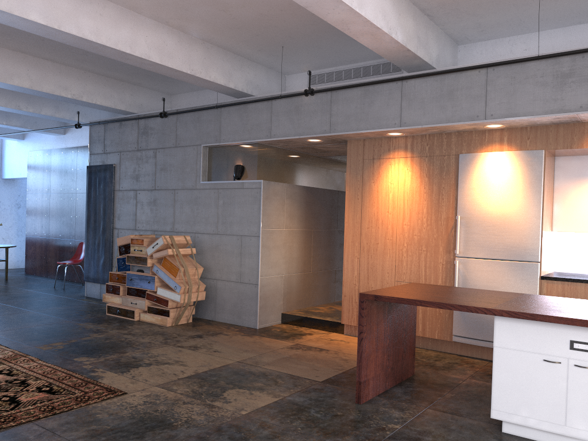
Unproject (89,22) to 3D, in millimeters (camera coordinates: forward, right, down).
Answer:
(5536, -2460, -2281)

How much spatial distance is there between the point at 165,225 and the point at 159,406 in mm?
4722

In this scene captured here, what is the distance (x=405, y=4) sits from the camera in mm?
5379

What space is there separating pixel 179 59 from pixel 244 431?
4.81m

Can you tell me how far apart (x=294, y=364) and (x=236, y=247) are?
2.56 m

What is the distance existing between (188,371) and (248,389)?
32.8 inches

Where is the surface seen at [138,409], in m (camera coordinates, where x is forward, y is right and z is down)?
(4.10, -1.43, 1.44)

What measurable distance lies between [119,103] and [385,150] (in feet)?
16.8

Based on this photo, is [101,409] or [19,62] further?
[19,62]

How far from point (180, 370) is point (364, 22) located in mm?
3893

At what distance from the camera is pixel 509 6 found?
18.1ft

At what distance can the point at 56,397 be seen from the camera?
4275 mm

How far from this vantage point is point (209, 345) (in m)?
6.25

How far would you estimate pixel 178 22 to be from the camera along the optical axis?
6.25 meters

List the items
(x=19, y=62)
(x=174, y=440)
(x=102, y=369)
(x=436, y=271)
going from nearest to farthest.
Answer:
(x=174, y=440) → (x=102, y=369) → (x=436, y=271) → (x=19, y=62)

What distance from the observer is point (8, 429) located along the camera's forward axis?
366 cm

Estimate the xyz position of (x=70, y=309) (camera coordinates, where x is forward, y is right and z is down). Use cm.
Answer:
(835, -402, 128)

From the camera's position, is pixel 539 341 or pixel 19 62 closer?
pixel 539 341

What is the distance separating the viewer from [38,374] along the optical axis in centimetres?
485

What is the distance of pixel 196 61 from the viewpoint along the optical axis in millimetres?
6792

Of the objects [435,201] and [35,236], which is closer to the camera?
[435,201]

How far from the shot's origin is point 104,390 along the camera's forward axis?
14.7ft

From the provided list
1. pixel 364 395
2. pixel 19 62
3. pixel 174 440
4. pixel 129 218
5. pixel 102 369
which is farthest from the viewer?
pixel 129 218
